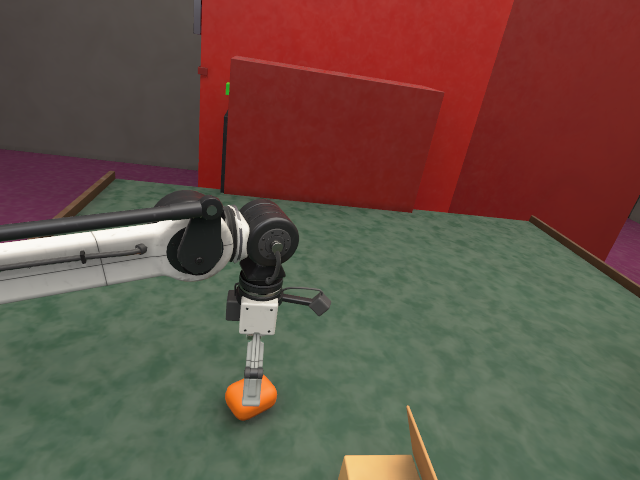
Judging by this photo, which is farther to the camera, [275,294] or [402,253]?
[402,253]

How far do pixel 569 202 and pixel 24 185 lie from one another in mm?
3864

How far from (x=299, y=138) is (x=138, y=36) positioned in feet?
9.587

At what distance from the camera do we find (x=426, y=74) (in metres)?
1.820

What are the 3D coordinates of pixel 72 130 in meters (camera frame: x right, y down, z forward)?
(-2.384, -1.055, 3.845)

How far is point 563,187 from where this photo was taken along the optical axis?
216.7 cm

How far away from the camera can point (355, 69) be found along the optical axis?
177.5cm

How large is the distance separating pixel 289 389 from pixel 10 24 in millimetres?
4283

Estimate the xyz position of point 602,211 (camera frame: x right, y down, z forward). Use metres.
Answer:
(1.604, -0.162, 2.266)

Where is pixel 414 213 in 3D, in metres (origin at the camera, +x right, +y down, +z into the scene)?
(0.410, -0.115, 1.732)

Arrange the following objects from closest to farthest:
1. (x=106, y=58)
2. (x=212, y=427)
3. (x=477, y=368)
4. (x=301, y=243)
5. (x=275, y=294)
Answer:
(x=275, y=294), (x=212, y=427), (x=477, y=368), (x=301, y=243), (x=106, y=58)

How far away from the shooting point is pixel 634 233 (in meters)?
4.517

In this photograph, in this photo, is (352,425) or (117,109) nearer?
(352,425)

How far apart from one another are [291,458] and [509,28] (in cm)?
193.8

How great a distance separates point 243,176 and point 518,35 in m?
1.384

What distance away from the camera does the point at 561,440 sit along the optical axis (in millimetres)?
734

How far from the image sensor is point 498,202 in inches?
85.07

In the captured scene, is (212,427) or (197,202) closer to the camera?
(197,202)

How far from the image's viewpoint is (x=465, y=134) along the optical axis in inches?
77.50

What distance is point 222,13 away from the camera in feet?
5.316

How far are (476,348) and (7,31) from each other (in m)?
4.445

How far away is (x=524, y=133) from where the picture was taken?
2003mm

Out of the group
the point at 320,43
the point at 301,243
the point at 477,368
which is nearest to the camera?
the point at 477,368
